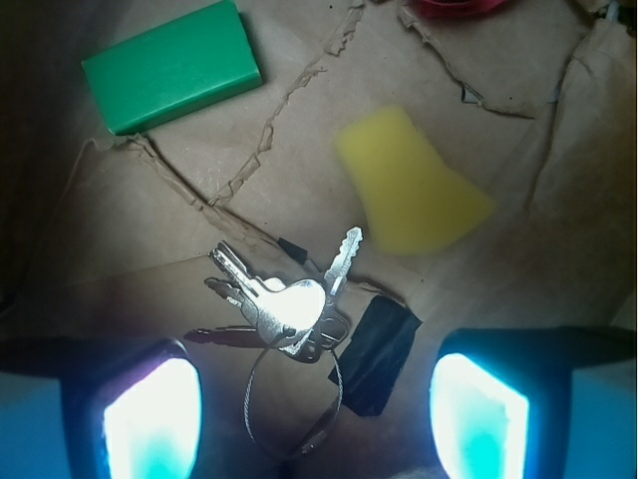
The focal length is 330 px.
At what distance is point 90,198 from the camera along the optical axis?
0.14 meters

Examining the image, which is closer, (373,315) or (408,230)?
(408,230)

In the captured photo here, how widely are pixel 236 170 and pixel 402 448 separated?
0.15m

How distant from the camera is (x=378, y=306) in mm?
143

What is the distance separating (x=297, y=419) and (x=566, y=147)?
0.544ft

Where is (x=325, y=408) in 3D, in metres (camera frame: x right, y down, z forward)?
(0.010, 0.077, 0.153)

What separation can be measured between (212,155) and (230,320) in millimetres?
72

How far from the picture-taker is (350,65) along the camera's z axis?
5.14 inches

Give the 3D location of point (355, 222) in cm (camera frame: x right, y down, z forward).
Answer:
(2.2, -0.9, 14.1)

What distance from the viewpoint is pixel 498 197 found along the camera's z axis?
0.14 metres

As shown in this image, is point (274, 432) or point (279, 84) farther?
point (274, 432)

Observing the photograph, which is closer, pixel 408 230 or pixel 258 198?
pixel 408 230

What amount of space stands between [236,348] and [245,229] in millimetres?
55

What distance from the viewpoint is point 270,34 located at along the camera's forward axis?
127mm

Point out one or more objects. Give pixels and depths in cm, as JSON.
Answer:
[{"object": "green block", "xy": [172, 68], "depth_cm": 11.7}, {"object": "silver keys", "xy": [285, 299], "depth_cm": 13.4}, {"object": "yellow sponge", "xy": [409, 185], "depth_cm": 11.2}]

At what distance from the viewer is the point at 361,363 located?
0.15m

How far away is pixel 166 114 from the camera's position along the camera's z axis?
4.87 inches

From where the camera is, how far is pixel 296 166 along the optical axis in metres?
0.14
